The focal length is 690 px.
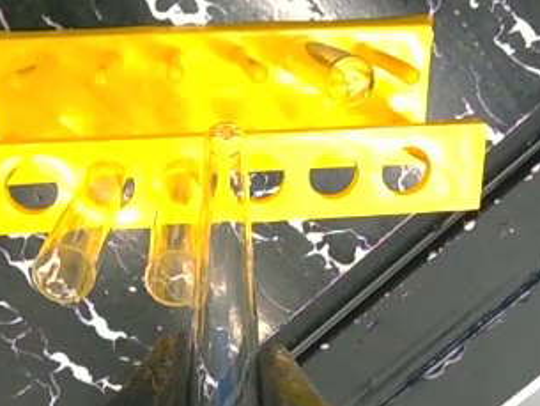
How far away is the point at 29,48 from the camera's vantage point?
1.112 ft

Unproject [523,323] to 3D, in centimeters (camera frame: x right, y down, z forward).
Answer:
(16.0, 7.6, 43.8)

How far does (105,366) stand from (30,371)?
45 millimetres

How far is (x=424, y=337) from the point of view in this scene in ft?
1.42

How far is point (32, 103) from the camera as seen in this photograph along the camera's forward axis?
1.134ft

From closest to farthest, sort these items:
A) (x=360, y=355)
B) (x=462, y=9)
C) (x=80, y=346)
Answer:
(x=462, y=9) → (x=80, y=346) → (x=360, y=355)

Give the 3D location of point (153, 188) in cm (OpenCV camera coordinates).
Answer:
(-4.9, -0.6, 29.0)

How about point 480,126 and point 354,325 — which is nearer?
point 480,126

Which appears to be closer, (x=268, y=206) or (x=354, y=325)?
(x=268, y=206)

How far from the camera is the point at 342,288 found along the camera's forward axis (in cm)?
41.9

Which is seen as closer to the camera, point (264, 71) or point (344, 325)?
point (264, 71)

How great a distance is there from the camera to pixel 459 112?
1.296 ft

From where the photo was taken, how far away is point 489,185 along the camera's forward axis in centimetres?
41.3

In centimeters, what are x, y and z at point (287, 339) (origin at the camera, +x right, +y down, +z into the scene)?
(1.1, 8.5, 42.4)

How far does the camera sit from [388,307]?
16.72 inches

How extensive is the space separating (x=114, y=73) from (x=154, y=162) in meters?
0.08

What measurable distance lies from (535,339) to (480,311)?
0.04 metres

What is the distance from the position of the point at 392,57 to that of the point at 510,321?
187 mm

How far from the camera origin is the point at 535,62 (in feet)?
1.29

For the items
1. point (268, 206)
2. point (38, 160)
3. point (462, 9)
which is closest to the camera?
point (38, 160)

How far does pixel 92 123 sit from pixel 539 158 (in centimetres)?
25.3

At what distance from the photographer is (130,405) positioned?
98mm
